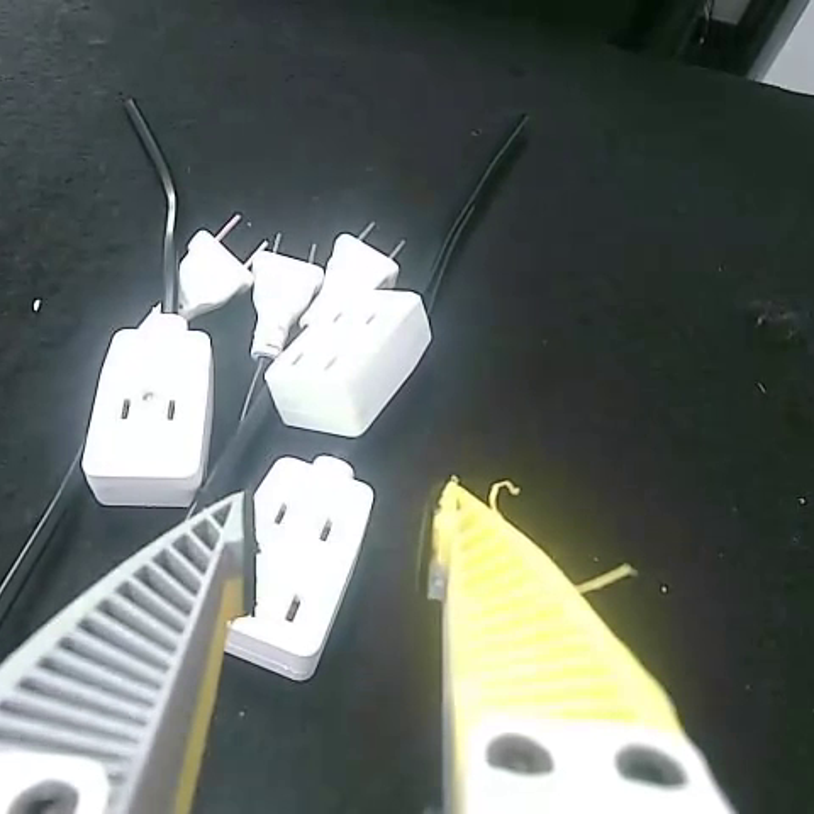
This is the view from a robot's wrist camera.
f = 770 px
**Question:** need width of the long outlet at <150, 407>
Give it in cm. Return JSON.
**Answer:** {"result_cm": 3.1}

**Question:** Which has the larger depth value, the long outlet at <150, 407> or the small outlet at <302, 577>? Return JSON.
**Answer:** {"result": "long outlet"}

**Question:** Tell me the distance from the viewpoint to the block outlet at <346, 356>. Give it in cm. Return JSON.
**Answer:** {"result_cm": 20.9}

